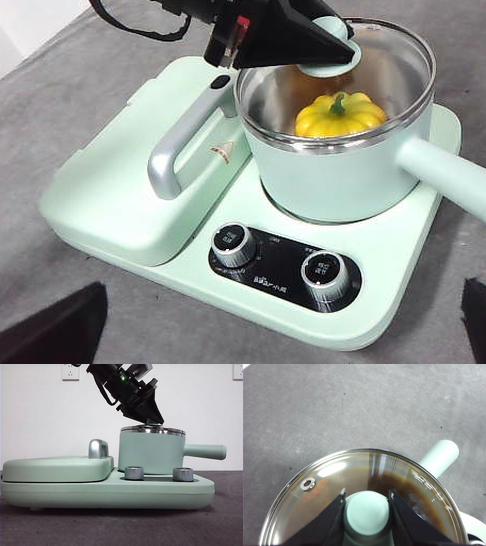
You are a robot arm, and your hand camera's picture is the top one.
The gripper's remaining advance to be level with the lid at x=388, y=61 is 29.1 cm.
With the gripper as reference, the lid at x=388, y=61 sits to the right.
